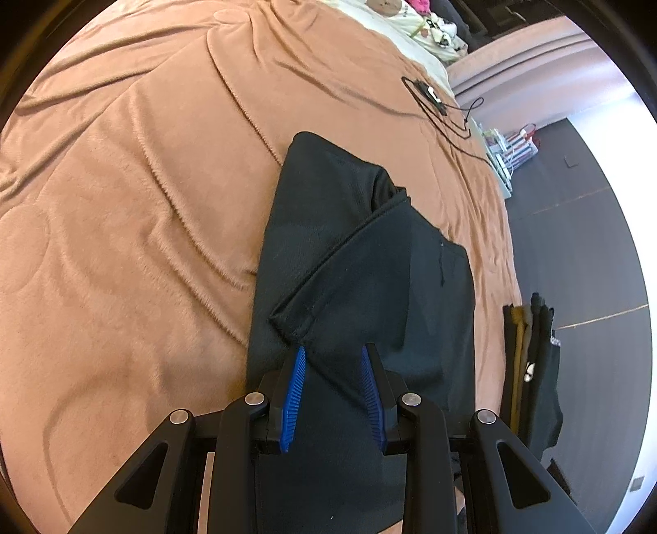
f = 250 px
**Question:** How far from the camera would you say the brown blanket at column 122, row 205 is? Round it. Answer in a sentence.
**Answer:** I'd say 0.09 m.

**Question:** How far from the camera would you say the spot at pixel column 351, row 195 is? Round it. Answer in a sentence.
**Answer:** I'd say 0.17 m.

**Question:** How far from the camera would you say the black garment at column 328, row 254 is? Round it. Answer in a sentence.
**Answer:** I'd say 0.14 m.

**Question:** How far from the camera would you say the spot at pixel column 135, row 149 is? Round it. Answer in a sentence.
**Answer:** I'd say 0.10 m.

